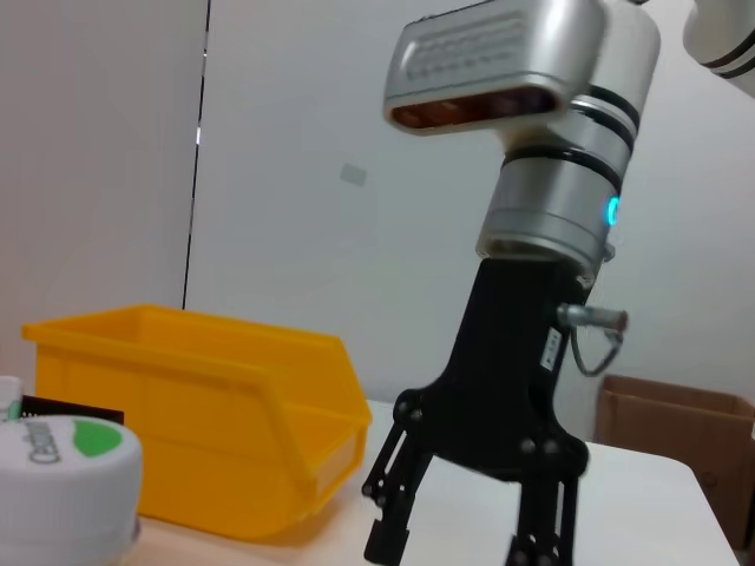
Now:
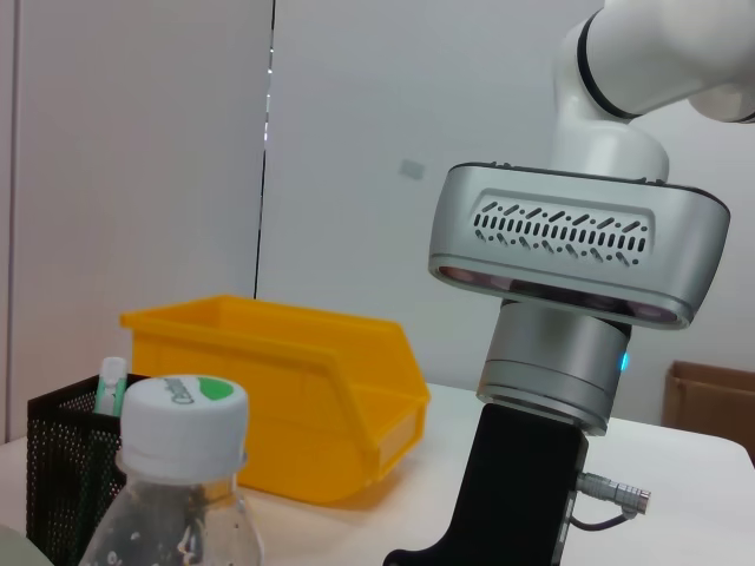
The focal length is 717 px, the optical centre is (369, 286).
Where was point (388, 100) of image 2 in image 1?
[329, 102]
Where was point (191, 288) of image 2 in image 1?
[111, 297]
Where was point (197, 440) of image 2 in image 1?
[64, 513]
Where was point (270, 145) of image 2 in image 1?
[202, 145]
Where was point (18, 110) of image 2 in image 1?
out of view
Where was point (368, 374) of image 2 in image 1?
[305, 393]
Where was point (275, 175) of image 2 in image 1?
[207, 177]
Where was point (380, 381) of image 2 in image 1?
[317, 400]
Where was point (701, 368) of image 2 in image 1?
[631, 381]
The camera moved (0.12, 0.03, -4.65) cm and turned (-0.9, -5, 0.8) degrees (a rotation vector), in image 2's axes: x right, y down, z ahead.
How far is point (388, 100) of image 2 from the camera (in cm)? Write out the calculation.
Same point in image 1: (329, 102)
Lens distortion: small
Corrected for the turn = (329, 102) rotated by (0.9, 5, -0.8) degrees = (389, 90)
Shift in y = 90 − 100 = -10 px
Pixels from centre = 90 − 286 = -196 px
Depth = (focal length × move down − pixels from centre × move ahead) ÷ shift = (717 × 0.03 − (-196) × (-4.65)) ÷ (-10) = (21.51 − 911.4) ÷ (-10) = -889.89 ÷ (-10) = 89.0 cm
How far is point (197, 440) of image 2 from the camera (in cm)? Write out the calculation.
Same point in image 1: (64, 513)
Lens distortion: small
Corrected for the turn = (64, 513) rotated by (0.9, 5, -0.8) degrees = (140, 497)
Shift in x = 140 − 197 = -57 px
Pixels from centre = 140 − 369 = -229 px
Depth = (focal length × move right − pixels from centre × move ahead) ÷ shift = (717 × 0.12 − (-229) × (-4.65)) ÷ (-57) = (86.04 − 1064.85) ÷ (-57) = -978.81 ÷ (-57) = 17.2 cm
